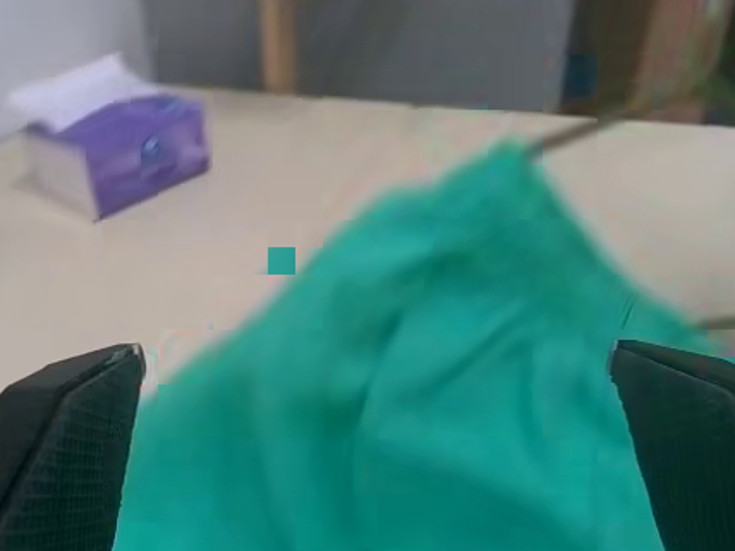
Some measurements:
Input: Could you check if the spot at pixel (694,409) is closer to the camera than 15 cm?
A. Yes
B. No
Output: A
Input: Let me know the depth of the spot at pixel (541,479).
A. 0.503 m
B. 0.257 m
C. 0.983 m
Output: B
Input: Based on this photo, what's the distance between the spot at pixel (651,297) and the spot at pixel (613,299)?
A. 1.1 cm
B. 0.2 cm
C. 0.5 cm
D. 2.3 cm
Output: D
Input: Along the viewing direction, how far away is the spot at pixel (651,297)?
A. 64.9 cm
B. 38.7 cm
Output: B
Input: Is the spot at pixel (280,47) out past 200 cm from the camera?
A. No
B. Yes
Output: A
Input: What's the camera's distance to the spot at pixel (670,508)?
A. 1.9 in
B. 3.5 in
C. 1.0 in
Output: B
